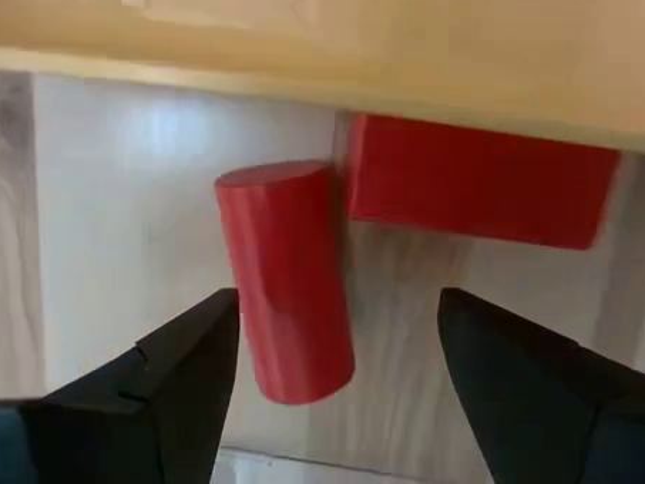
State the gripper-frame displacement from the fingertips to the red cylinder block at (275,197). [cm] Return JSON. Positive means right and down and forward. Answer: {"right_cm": -1.4, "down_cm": -2.7, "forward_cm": 0.5}
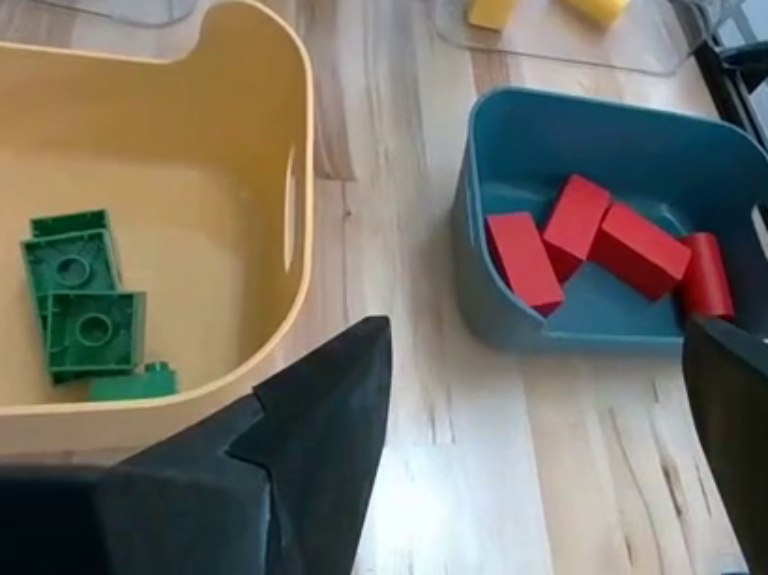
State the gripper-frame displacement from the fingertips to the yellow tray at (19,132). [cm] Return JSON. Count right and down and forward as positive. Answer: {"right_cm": -24.3, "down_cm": -0.1, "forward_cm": 21.2}
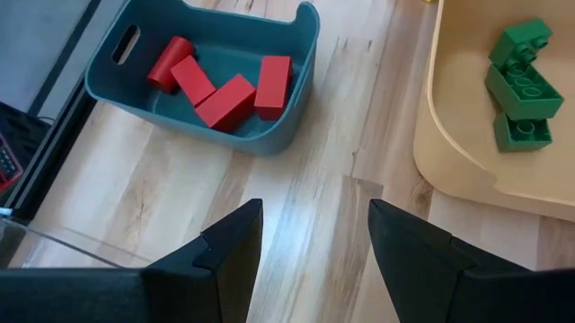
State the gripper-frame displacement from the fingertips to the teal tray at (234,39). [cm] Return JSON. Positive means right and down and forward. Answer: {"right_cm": -7.5, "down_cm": -7.7, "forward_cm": 26.6}
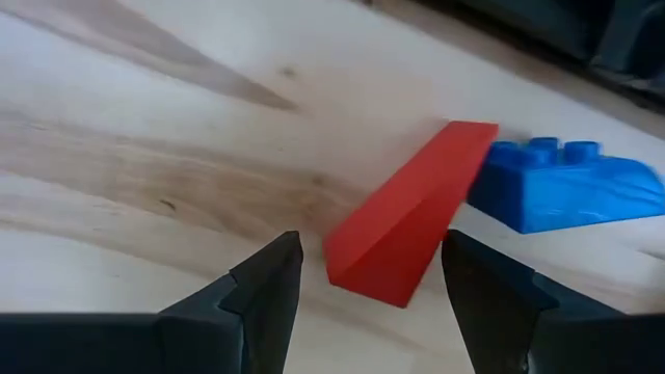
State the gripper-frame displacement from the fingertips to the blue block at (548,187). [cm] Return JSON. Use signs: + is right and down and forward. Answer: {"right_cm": 4.7, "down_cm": -2.4, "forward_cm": -1.0}
